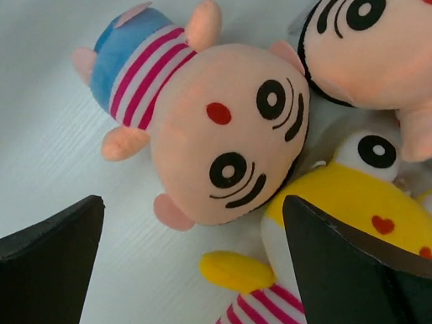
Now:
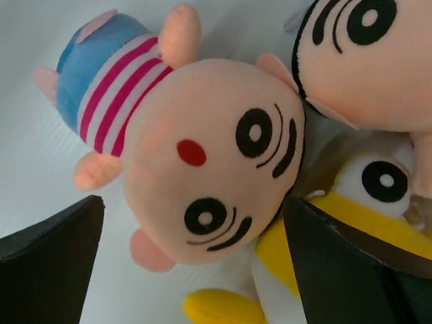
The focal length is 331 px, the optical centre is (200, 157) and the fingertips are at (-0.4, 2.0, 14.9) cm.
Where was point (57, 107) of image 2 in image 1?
[90, 85]
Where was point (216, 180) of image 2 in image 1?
[239, 137]
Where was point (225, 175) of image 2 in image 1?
[247, 132]
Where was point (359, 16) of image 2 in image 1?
[356, 8]
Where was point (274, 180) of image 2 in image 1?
[286, 143]
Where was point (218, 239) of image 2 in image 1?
[237, 194]
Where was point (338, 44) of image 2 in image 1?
[339, 31]
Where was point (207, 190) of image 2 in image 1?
[231, 145]
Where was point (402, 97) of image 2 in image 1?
[390, 72]
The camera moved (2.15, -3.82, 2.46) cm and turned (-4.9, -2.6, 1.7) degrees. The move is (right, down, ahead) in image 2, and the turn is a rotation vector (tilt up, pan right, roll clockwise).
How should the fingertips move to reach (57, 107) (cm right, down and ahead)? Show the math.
Same point in image 1: (90, 85)
Lens distortion: small
Without the rotation = (90, 85) rotated by (4.9, 2.6, -1.7) degrees = (102, 59)
Disparity in y = 59 − 107 = -48 px
Pixels from centre = 59 − 157 = -98 px
Depth = (focal length × move down − pixels from centre × move ahead) ÷ disparity = (331 × (-3.82) − (-98) × 2.46) ÷ (-48) = (-1264.42 − (-241.08)) ÷ (-48) = -1023.34 ÷ (-48) = 21.3 cm
Right of the camera = (x − centre x) × depth ÷ focal length = (57 − 200) × 21.3 ÷ 331 = -9.2 cm
Down from the camera = (y − centre y) × depth ÷ focal length = (107 − 157) × 21.3 ÷ 331 = -3.2 cm
Offset = (right, down, depth) − fingertips = (-9.2, -3.2, 21.3) − (-0.4, 2.0, 14.9) = (-8.8, -5.2, 6.4) cm
If I closed now, would that point be between the fingertips? no
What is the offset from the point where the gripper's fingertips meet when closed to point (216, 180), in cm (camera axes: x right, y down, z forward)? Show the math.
Same point in image 1: (239, 137)
Lens distortion: small
Without the rotation = (239, 137) rotated by (4.9, 2.6, -1.7) degrees = (254, 107)
Disparity in y = 107 − 180 = -73 px
Pixels from centre = 107 − 157 = -50 px
Depth = (focal length × move down − pixels from centre × move ahead) ÷ disparity = (331 × (-3.82) − (-50) × 2.46) ÷ (-73) = (-1264.42 − (-123)) ÷ (-73) = -1141.42 ÷ (-73) = 15.6 cm
Right of the camera = (x − centre x) × depth ÷ focal length = (216 − 200) × 15.6 ÷ 331 = 0.8 cm
Down from the camera = (y − centre y) × depth ÷ focal length = (180 − 157) × 15.6 ÷ 331 = 1.1 cm
Offset = (right, down, depth) − fingertips = (0.8, 1.1, 15.6) − (-0.4, 2.0, 14.9) = (1.2, -0.9, 0.7) cm
If I closed now, would that point be between the fingertips? maybe
